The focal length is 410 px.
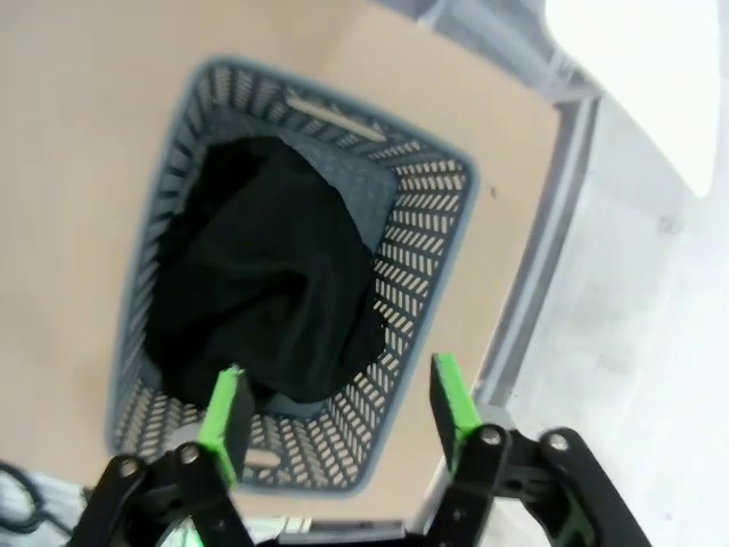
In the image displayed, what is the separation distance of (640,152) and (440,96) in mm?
1331

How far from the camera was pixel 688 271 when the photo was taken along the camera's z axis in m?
1.05

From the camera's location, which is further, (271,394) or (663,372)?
(663,372)

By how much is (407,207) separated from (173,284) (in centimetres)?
22.0

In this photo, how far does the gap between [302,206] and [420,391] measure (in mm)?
295

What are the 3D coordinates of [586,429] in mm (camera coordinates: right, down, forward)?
(784, 517, 1275)

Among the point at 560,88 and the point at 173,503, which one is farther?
the point at 560,88

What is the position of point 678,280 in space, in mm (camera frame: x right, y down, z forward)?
(1018, -9, 1084)

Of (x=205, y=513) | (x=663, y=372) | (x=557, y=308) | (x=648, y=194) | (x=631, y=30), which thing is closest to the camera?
(x=205, y=513)

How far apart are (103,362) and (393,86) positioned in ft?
1.32

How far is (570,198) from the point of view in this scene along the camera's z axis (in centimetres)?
153.3

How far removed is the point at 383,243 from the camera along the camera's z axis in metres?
0.41

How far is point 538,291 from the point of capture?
1596 millimetres

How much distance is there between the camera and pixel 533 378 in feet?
5.09

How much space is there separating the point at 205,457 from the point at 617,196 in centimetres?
165.1

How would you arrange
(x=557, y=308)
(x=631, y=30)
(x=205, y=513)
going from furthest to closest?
(x=557, y=308)
(x=631, y=30)
(x=205, y=513)

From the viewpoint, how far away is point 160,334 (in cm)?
32.7

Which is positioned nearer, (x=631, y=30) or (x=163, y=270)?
(x=163, y=270)

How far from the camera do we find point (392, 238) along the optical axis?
400mm

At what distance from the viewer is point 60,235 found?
31.1cm

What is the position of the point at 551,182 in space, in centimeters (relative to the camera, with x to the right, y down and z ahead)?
(75.2, -40.8, 153.5)

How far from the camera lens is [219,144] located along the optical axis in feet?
1.10

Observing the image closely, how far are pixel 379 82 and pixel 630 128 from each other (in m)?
1.46
